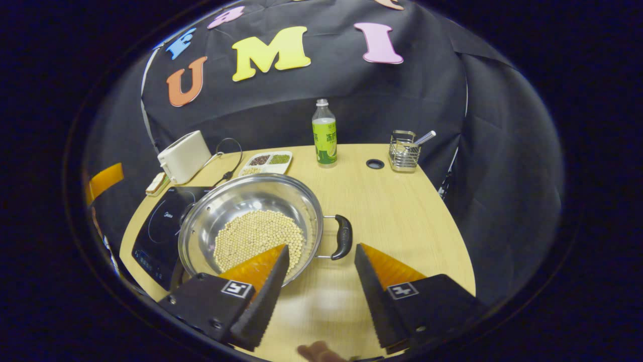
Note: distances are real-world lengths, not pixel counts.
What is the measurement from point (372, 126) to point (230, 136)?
0.70 m

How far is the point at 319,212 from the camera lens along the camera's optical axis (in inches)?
9.72

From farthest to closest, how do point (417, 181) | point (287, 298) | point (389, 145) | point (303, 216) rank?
point (389, 145), point (417, 181), point (303, 216), point (287, 298)

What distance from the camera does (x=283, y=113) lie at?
64.1 cm

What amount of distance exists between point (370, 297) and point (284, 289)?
18.8 cm

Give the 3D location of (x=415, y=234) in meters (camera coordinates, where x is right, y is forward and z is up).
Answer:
(0.182, 0.264, -0.109)

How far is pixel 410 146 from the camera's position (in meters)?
0.37

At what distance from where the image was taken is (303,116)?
0.65 metres

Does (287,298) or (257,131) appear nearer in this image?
(287,298)

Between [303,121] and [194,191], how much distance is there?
53.9 cm

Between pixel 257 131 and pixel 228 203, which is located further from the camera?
pixel 257 131

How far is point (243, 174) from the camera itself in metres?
0.46

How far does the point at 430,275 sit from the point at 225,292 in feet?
0.96

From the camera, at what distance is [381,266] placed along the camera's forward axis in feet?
0.32

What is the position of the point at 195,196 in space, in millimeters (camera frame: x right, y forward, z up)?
(-333, 330, -35)

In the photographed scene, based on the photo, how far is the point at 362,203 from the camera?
0.35 metres

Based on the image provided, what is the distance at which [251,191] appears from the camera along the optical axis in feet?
1.10

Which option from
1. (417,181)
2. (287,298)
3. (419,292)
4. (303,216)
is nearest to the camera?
(419,292)

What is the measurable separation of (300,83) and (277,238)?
0.65 m

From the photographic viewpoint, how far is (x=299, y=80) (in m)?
0.54

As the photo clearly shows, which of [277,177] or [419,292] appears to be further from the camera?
[277,177]

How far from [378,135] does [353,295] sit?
0.70m

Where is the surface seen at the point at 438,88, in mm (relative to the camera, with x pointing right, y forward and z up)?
(525, 454, 494)
